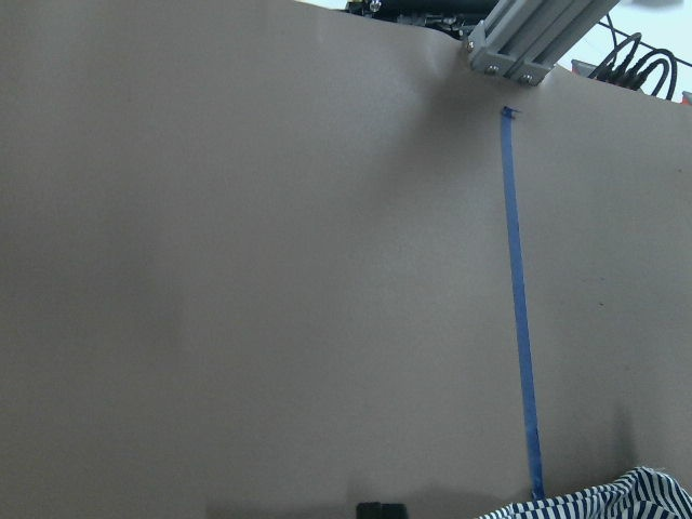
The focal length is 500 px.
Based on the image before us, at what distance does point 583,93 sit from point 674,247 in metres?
0.14

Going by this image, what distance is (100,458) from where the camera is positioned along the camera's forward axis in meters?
0.23

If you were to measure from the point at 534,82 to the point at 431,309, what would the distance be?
20.2cm

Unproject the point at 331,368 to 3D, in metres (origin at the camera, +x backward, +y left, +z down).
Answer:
(-0.275, 0.008, 0.058)

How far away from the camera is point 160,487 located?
23.8 centimetres

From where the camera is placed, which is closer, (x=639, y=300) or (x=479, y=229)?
(x=479, y=229)

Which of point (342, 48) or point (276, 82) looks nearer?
point (276, 82)

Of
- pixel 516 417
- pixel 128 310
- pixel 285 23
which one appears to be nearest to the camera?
pixel 128 310

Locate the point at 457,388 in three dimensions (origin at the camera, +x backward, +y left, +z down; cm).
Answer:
(-29.4, -6.5, 7.4)

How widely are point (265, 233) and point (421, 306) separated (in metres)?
0.10

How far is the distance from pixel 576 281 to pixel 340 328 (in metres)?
0.17

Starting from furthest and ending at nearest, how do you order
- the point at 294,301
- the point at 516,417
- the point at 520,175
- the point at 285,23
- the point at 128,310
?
the point at 520,175
the point at 285,23
the point at 516,417
the point at 294,301
the point at 128,310

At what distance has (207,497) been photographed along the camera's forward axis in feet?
0.79

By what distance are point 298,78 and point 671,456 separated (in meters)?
0.34

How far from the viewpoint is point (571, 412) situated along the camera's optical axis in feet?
1.03

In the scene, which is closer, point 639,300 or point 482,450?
point 482,450

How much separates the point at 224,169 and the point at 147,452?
154 mm

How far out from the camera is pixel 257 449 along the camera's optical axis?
25.4cm

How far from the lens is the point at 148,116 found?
11.16 inches

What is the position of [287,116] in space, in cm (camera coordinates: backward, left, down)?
(-30.9, 3.7, -9.0)

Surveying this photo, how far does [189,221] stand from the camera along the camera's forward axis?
0.28 meters

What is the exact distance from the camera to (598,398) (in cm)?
32.2

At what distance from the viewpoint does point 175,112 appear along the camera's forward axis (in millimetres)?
289
